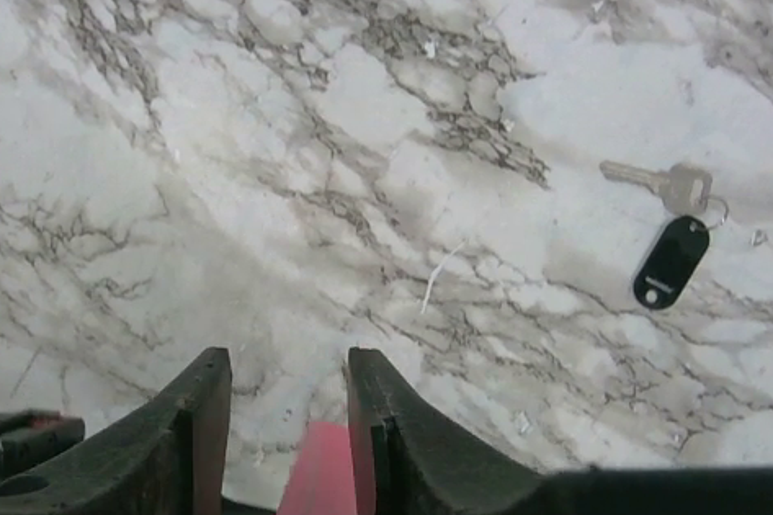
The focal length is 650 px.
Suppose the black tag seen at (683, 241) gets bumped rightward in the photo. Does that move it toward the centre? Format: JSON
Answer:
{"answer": "no"}
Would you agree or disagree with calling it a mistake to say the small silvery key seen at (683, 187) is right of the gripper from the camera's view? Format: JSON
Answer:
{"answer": "disagree"}
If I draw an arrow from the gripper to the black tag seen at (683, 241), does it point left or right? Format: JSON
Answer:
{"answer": "right"}
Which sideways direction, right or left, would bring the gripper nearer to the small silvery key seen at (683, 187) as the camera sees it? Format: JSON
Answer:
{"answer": "right"}
